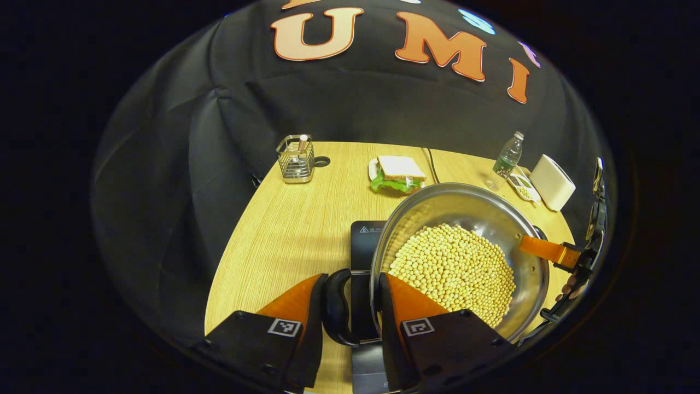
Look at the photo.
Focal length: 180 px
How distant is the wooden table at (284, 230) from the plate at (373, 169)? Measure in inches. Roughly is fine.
11
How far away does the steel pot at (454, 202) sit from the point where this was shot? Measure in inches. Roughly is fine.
8
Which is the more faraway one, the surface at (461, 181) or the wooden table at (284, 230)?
surface at (461, 181)
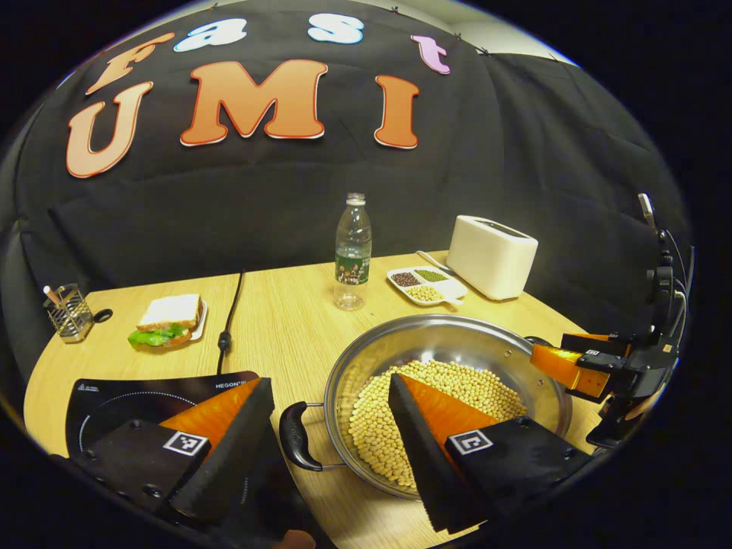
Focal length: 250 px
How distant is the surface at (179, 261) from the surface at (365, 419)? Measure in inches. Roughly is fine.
24
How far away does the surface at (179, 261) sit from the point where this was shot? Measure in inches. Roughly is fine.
20
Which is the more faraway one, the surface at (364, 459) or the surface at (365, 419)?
surface at (365, 419)
